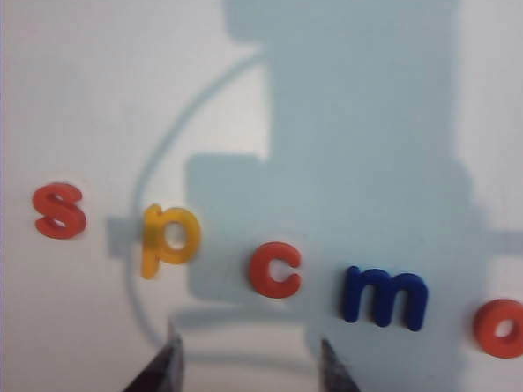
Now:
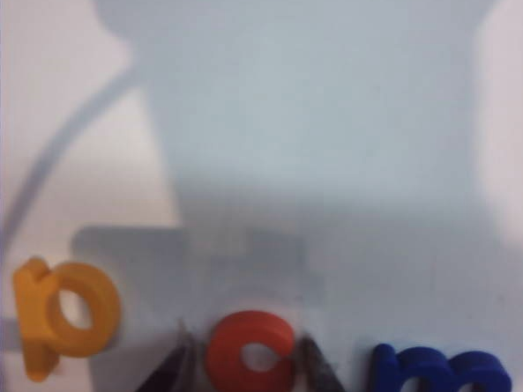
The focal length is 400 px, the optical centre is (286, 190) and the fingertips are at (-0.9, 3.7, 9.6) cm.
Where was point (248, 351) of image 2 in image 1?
[273, 265]
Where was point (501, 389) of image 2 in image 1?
[422, 295]
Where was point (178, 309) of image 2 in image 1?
[235, 238]
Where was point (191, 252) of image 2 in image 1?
[248, 196]
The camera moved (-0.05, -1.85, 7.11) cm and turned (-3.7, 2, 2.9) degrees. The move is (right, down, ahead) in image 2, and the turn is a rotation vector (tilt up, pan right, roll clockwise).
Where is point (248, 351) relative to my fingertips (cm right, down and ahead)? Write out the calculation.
Same point in image 1: (273, 265)
Lens distortion: small
With the camera's turn undone = (273, 265) rotated by (3.7, -2, -2.9) degrees = (262, 240)
Disparity in y = 240 - 351 = -111 px
Pixels from centre = 240 - 190 = 50 px
Depth = (focal length * move down - pixels from centre * move ahead) / disparity = (400 * (-1.85) - 50 * 7.11) / (-111) = (-740 - 355.5) / (-111) = -1095.5 / (-111) = 9.9 cm
Right of the camera = (x - centre x) * depth / focal length = (248 - 286) * 9.9 / 400 = -0.9 cm
Down from the camera = (y - centre y) * depth / focal length = (351 - 190) * 9.9 / 400 = 4.0 cm
From the fingertips = (right, down, depth) - fingertips = (-0.9, 4.0, 9.9) - (-0.9, 3.7, 9.6) = (0.0, 0.3, 0.3) cm
Would the fingertips close on that exact spot? yes
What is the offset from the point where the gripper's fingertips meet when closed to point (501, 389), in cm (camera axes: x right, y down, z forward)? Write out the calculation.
Same point in image 1: (422, 295)
Lens distortion: small
With the camera's turn undone = (422, 295) rotated by (3.7, -2, -2.9) degrees = (409, 260)
Disparity in y = 260 - 389 = -129 px
Pixels from centre = 260 - 190 = 70 px
Depth = (focal length * move down - pixels from centre * move ahead) / disparity = (400 * (-1.85) - 70 * 7.11) / (-129) = (-740 - 497.7) / (-129) = -1237.7 / (-129) = 9.6 cm
Right of the camera = (x - centre x) * depth / focal length = (501 - 286) * 9.6 / 400 = 5.2 cm
Down from the camera = (y - centre y) * depth / focal length = (389 - 190) * 9.6 / 400 = 4.8 cm
From the fingertips = (right, down, depth) - fingertips = (5.2, 4.8, 9.6) - (-0.9, 3.7, 9.6) = (6.1, 1.1, 0.0) cm
Would the fingertips close on that exact spot? no
